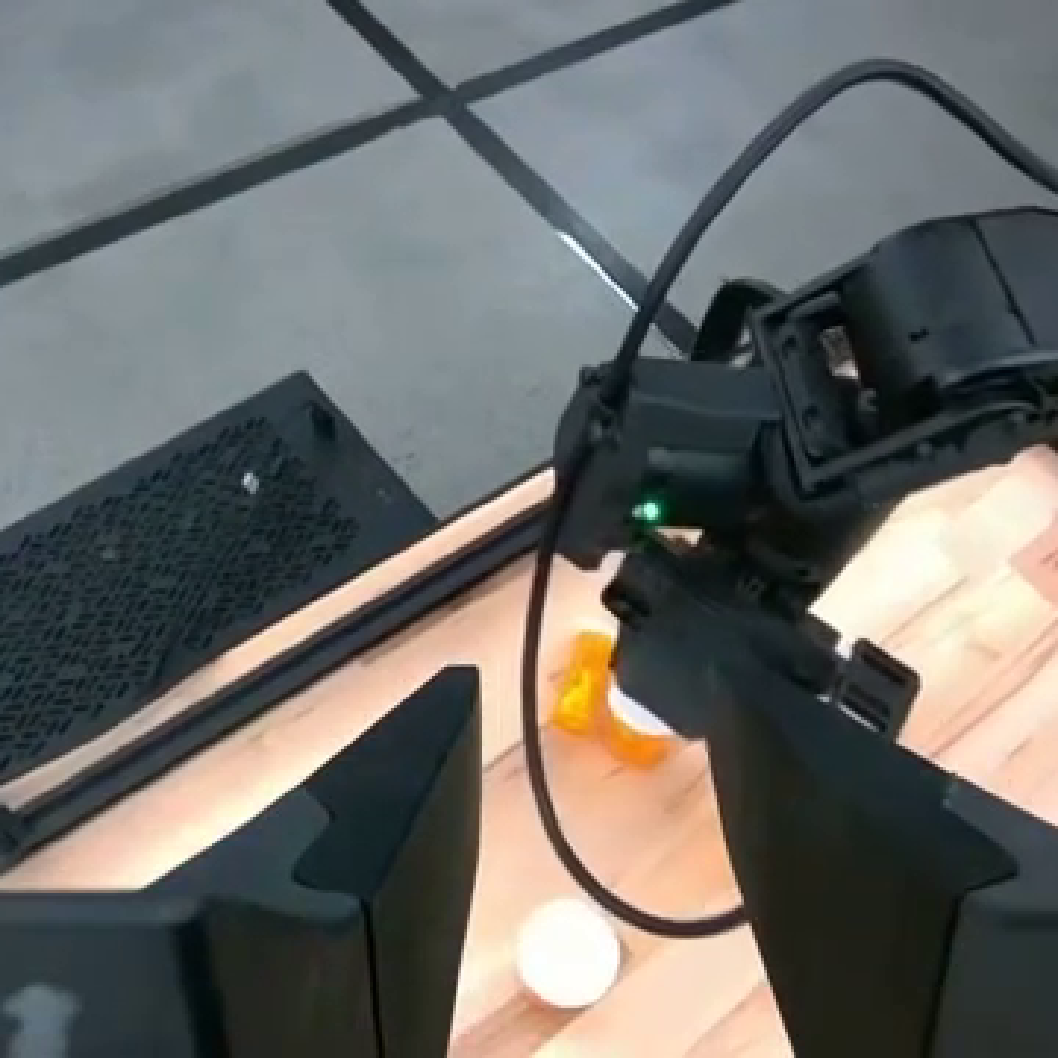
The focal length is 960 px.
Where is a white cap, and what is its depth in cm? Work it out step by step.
Position in the image: (568, 938)
Edge pixels: (518, 955), (621, 955)
Span in the image = 621 - 518 = 103 px
Actual span ≈ 4.7 cm
Depth = focal length × actual span / span in the image = 960 × 4.7 / 103 = 43.8 cm
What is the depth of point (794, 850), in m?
0.08
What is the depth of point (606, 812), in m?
0.53
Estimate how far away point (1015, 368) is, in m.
0.29
